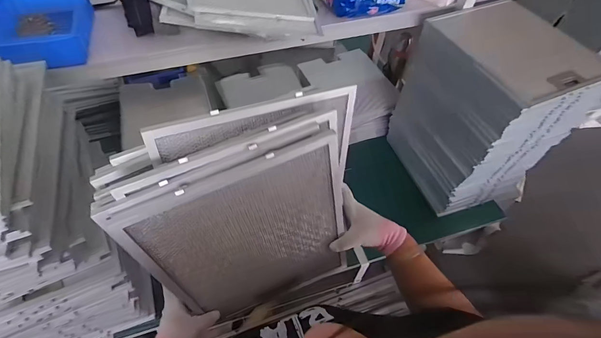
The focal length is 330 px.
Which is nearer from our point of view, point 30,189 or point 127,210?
point 127,210

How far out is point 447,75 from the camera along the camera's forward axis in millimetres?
833

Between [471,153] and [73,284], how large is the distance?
2.967 ft

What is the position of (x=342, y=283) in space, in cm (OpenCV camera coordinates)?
(13.3, 36.8, 105.0)

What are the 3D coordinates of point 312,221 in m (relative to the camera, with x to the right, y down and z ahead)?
(0.017, 0.081, 0.501)

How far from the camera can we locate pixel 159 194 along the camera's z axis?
368mm

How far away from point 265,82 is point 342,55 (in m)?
0.330

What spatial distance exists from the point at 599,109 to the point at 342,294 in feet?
6.567

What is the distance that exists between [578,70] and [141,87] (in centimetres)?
121.9

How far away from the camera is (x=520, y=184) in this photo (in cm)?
170.9

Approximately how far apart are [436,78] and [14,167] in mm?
886

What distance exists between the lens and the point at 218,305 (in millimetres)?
554

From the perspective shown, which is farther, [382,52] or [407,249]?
[382,52]

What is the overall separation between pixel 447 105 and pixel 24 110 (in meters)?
0.883

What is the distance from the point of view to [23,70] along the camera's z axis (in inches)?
21.48

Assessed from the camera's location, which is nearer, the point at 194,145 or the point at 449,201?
the point at 194,145

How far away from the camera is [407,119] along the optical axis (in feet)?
3.391

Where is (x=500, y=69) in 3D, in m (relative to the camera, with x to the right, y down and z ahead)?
(0.577, -0.287, 0.998)

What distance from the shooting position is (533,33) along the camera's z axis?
863 mm

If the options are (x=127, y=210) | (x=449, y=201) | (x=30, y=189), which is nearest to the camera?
(x=127, y=210)

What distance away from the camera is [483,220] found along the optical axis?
1.195 meters

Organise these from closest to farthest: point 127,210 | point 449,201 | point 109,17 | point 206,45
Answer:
1. point 127,210
2. point 206,45
3. point 109,17
4. point 449,201

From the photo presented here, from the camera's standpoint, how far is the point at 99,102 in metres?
1.041
